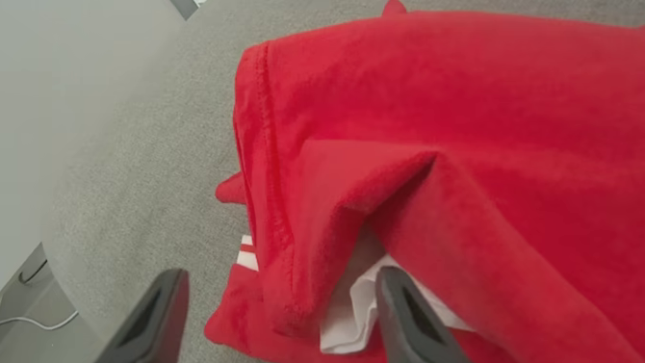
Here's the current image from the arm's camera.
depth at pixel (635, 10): 18.8 centimeters
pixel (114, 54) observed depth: 98.7 centimeters
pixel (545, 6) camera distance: 21.3 centimeters
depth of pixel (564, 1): 20.9 centimeters
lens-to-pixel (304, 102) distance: 20.3 centimeters
